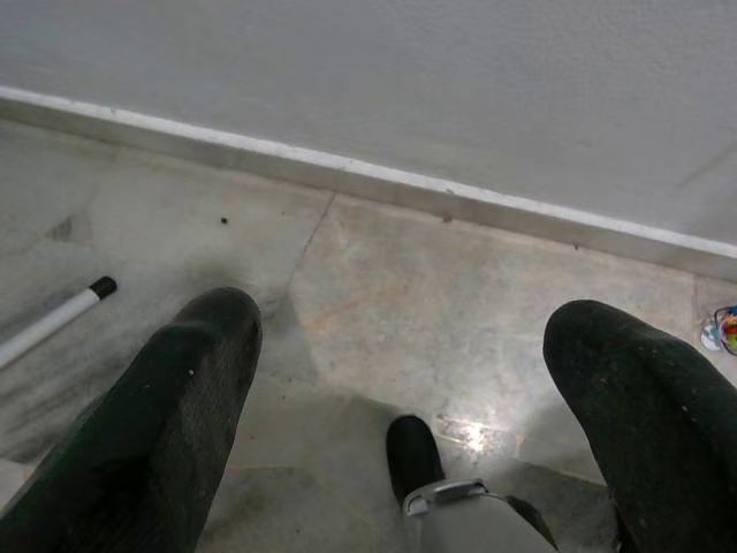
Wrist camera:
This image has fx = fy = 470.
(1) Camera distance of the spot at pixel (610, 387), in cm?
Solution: 7.9
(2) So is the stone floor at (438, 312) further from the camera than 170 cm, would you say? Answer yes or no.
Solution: no
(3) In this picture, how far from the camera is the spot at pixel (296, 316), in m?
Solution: 0.688
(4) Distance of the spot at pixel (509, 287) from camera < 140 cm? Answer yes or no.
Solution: yes
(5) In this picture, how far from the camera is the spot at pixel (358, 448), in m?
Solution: 0.645
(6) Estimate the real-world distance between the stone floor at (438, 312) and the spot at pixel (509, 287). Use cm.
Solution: 11.2
